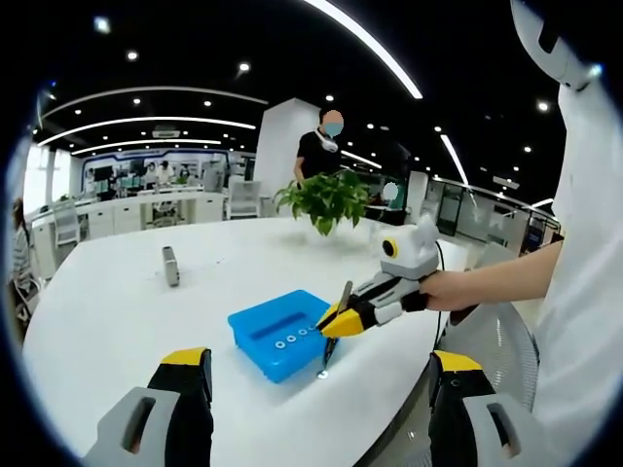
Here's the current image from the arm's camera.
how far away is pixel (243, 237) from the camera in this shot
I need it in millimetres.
The camera sees pixel (243, 237) at a depth of 842 mm.
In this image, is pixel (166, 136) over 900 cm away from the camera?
No
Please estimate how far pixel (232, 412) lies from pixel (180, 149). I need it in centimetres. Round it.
The estimated distance from pixel (180, 149) to pixel (232, 412) is 639 cm.
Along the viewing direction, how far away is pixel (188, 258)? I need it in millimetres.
The depth of pixel (188, 258) is 557 mm.
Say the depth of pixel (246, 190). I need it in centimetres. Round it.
Along the camera's viewing axis, pixel (246, 190) is 272 cm out.
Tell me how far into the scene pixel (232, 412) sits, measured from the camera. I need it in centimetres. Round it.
The depth of pixel (232, 412) is 18 cm.
